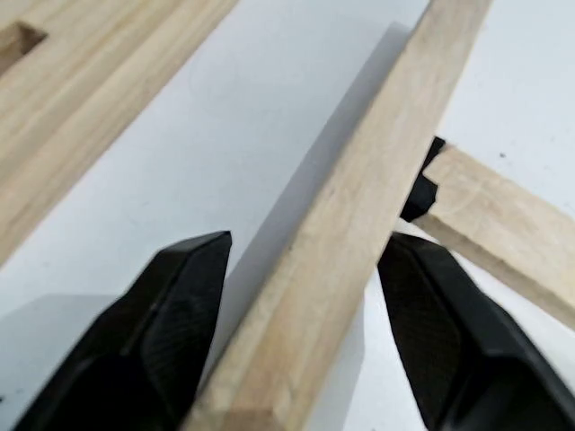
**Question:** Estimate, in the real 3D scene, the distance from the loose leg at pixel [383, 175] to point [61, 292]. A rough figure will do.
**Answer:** Close to 12 cm.

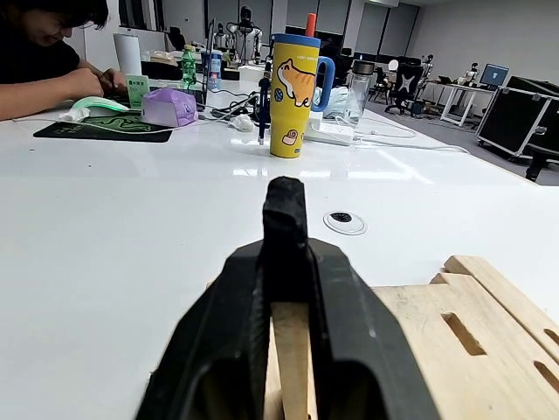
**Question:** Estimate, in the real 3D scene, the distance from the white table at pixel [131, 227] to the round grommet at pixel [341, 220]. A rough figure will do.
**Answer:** Close to 25 cm.

